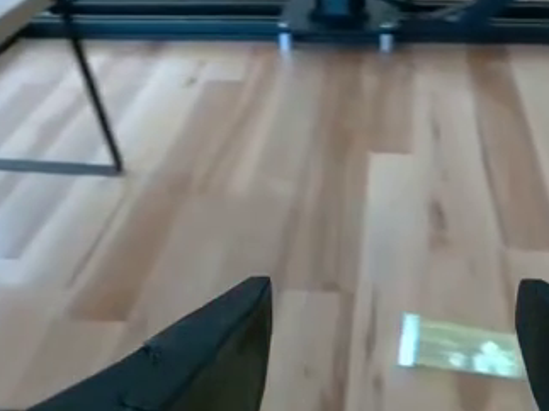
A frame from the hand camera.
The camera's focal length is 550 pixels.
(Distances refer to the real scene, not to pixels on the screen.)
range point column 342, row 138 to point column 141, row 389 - 40 cm
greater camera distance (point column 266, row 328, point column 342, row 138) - point column 342, row 138
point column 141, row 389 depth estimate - 7 cm
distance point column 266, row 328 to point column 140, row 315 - 25 cm
